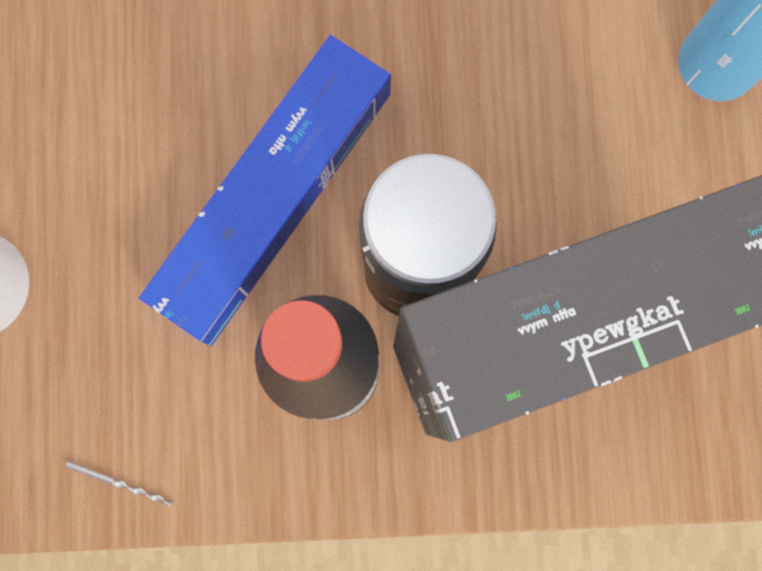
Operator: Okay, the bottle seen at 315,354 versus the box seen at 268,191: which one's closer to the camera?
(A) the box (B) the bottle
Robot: (B)
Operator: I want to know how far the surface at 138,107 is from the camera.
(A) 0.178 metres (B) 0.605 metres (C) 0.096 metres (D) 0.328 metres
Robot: (B)
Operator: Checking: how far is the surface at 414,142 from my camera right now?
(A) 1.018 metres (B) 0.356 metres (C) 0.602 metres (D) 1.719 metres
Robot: (C)
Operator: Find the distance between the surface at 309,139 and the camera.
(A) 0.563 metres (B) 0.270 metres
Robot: (A)
